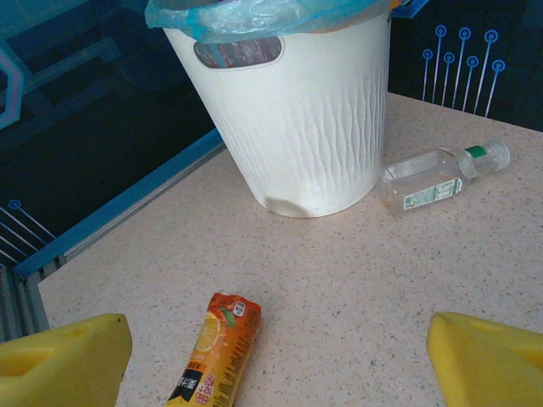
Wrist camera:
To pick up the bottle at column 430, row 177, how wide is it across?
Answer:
6.4 centimetres.
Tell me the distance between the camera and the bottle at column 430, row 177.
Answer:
42.6 centimetres.
